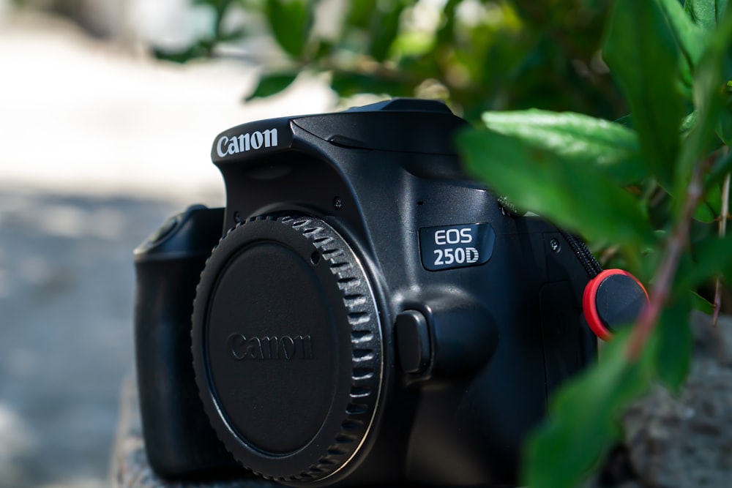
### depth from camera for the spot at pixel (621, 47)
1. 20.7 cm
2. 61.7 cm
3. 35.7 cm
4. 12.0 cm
1. 20.7 cm

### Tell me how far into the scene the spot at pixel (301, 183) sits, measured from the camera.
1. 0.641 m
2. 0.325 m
2. 0.325 m

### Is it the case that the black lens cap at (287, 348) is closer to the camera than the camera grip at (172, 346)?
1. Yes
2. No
1. Yes

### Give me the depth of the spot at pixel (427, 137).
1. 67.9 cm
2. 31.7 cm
2. 31.7 cm

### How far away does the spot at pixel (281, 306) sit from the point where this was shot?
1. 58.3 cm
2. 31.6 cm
2. 31.6 cm

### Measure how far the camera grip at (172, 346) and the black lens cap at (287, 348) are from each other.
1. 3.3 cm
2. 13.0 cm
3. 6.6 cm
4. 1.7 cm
3. 6.6 cm

